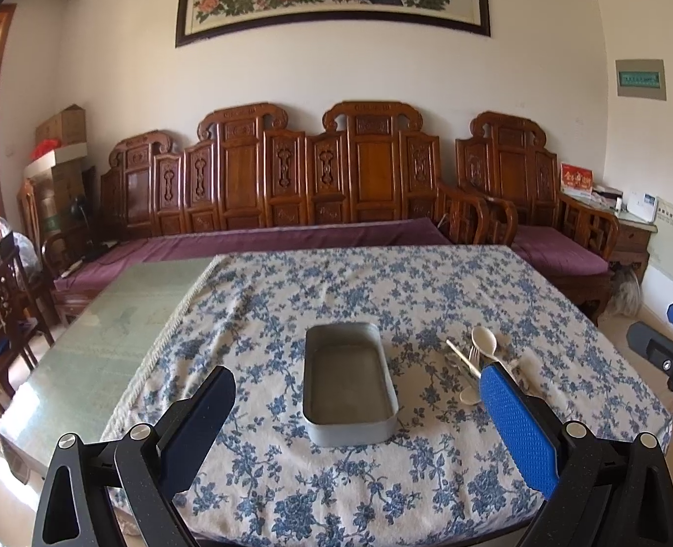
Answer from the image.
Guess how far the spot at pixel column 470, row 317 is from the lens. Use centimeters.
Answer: Looks like 59.3 centimeters.
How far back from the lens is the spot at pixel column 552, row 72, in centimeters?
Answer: It's roughly 122.0 centimeters from the lens.
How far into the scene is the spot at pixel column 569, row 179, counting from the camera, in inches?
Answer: 56.1 inches or so.
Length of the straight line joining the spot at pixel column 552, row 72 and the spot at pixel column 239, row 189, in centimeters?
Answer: Just about 205.9 centimeters.
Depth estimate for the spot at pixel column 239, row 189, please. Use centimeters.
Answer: The depth is 152.8 centimeters.
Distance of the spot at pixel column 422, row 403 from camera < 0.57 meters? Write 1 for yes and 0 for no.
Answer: 1
